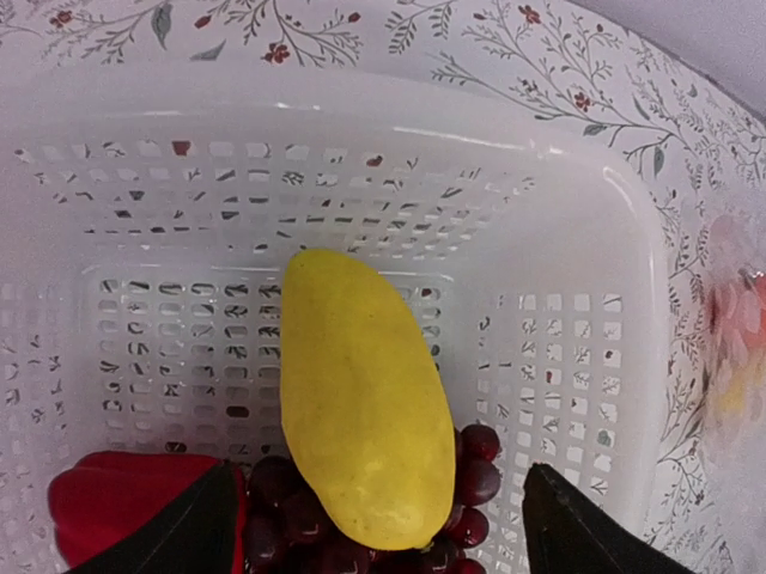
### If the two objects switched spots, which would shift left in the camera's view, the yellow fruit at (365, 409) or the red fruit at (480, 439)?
the red fruit

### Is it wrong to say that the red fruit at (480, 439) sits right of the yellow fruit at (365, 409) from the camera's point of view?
no

